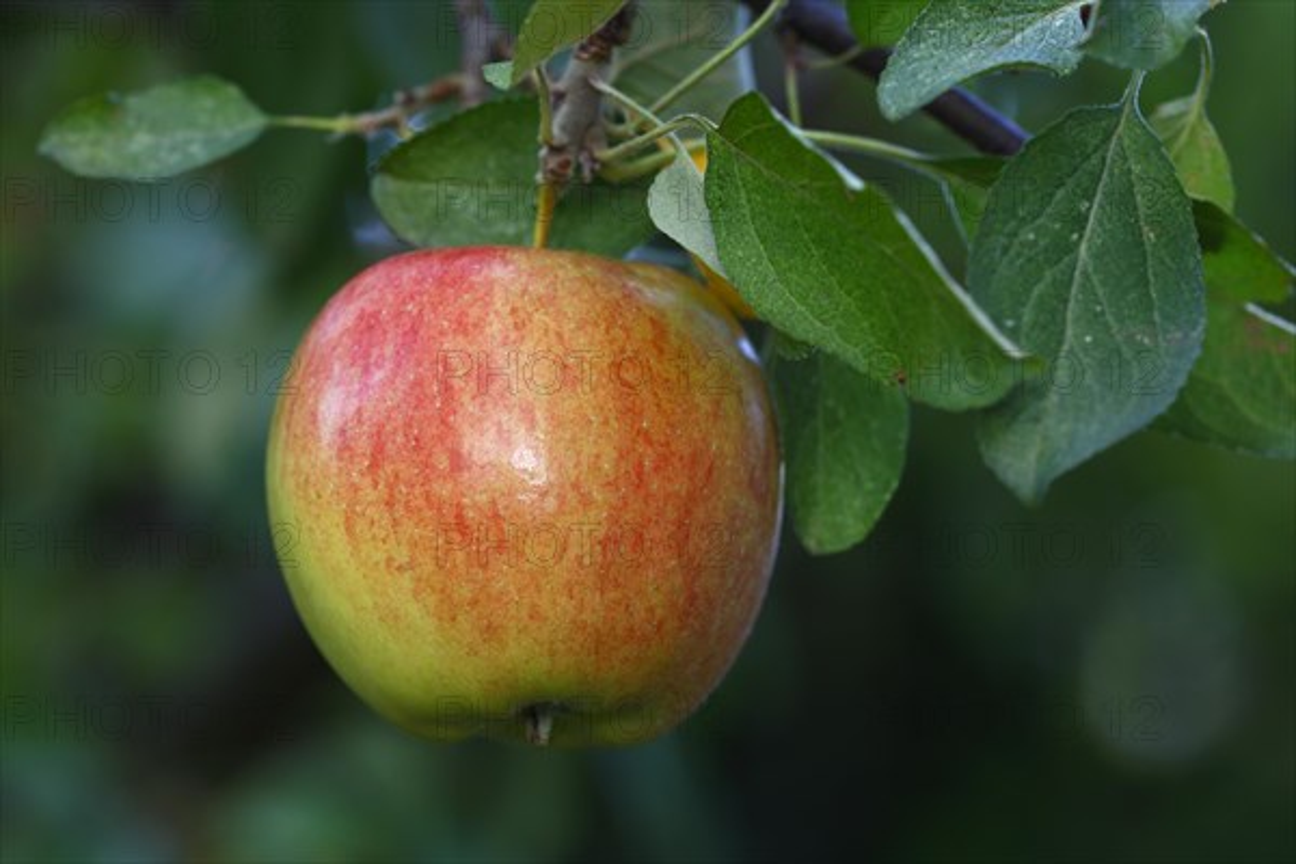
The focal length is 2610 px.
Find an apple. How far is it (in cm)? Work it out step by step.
Position in the image: (528, 493)
Edges: (303, 342), (744, 640)
Apparent size = √((744 - 303)² + (640 - 342)²) = 532 px
Physical size ≈ 8.3 cm
Distance = focal length · physical size / apparent size = 2610 · 8.3 / 532 = 40.7 cm
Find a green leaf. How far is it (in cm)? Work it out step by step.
Position in the image: (1085, 290)
Edges: (1037, 497), (1132, 91)
Apparent size = √((1132 - 1037)² + (497 - 91)²) = 417 px
Physical size ≈ 6.1 cm
Distance = focal length · physical size / apparent size = 2610 · 6.1 / 417 = 38.2 cm
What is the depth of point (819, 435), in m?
0.444
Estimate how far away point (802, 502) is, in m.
0.442
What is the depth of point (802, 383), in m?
0.448
